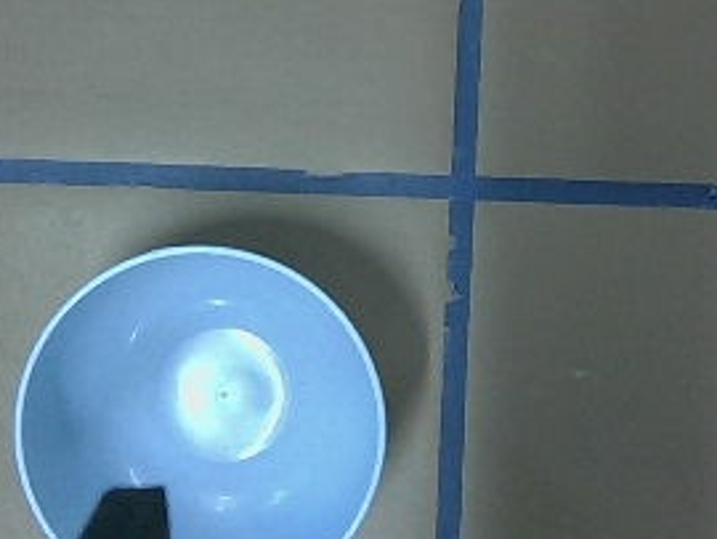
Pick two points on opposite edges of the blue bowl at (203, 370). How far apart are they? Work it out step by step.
Actual span ≈ 13.7 cm
Edges: (38, 340), (367, 508)
Span in pixels = √((367 − 38)² + (508 − 340)²) = 369 px
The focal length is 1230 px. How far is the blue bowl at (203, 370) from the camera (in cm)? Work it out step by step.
Distance from the camera = focal length × actual span / span in pixels = 1230 × 13.7 / 369 = 45.7 cm
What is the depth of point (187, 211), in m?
0.508
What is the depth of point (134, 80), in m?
0.507
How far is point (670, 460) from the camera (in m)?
0.504
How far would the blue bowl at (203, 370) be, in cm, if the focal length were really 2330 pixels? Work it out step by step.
Distance from the camera = focal length × actual span / span in pixels = 2330 × 13.7 / 369 = 86.5 cm
